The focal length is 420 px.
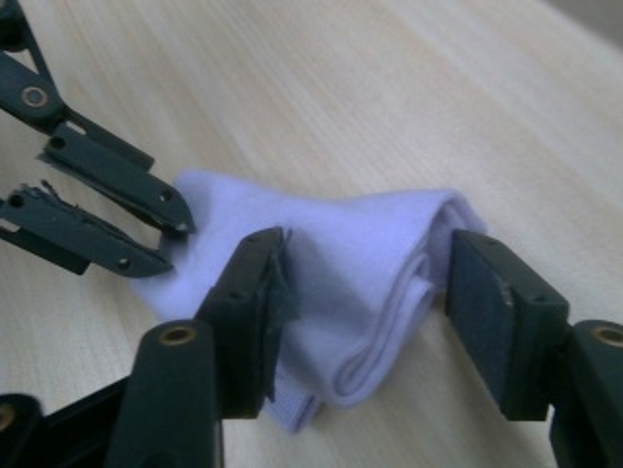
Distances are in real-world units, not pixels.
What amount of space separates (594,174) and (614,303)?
3.8 centimetres

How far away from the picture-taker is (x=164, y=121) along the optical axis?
172mm

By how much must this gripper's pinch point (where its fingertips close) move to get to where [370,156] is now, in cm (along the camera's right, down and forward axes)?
(0.7, -3.2, 3.0)

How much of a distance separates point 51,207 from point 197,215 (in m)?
0.033

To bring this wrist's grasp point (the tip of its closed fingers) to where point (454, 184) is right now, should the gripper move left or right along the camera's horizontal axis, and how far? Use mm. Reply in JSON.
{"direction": "right", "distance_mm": 32}

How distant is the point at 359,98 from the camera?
152mm

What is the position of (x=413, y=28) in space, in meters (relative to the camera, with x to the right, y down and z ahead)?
(0.038, -0.077, 0.156)

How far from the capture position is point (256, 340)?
65 millimetres

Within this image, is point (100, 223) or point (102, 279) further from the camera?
point (102, 279)

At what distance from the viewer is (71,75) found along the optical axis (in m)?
0.196

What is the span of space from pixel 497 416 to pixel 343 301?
5.8 centimetres

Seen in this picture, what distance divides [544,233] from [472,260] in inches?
2.07

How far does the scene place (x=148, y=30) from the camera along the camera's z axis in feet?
0.636

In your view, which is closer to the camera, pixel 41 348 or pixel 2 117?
pixel 41 348

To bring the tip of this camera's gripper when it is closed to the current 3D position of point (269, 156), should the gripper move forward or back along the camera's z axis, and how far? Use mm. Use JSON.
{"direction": "forward", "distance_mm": 41}

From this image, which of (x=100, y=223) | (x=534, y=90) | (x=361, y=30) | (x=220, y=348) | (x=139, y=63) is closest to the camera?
(x=220, y=348)

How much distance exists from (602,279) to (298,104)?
0.113 meters

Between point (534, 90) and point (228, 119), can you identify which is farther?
point (228, 119)

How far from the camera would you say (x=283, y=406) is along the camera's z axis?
0.112m

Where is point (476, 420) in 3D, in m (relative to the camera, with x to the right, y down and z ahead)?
(0.043, 0.048, 0.107)

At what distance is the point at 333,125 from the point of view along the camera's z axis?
0.493 ft

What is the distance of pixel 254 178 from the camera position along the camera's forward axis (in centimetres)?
15.1

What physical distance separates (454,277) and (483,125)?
69mm

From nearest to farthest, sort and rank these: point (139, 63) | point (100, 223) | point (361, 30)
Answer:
1. point (100, 223)
2. point (361, 30)
3. point (139, 63)

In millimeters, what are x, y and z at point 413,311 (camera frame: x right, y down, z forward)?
(21, 16, 86)

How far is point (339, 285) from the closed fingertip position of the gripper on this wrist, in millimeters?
29

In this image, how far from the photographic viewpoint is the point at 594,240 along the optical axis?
115mm
